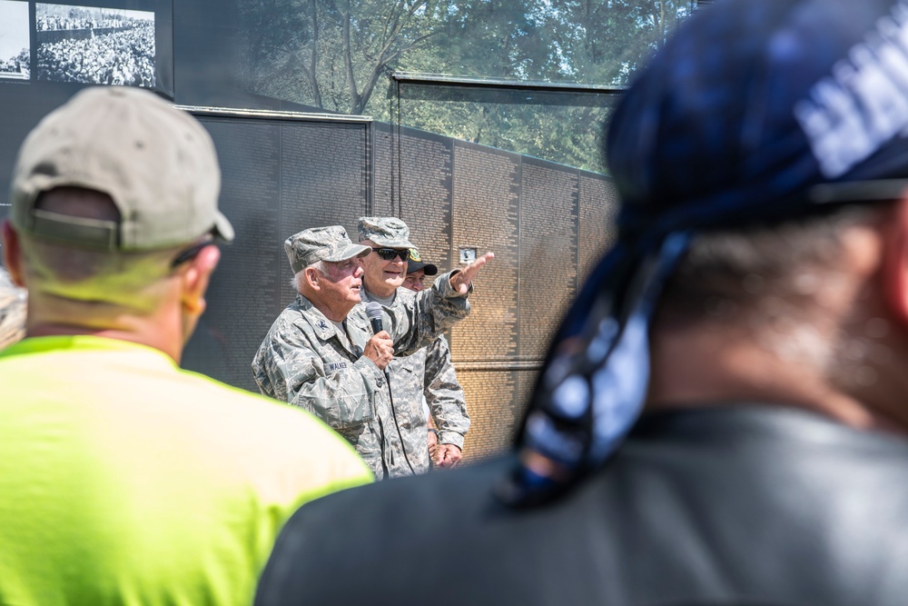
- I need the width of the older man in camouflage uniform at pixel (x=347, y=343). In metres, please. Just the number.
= 0.57
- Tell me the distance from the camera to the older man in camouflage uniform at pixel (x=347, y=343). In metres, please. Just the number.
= 4.19
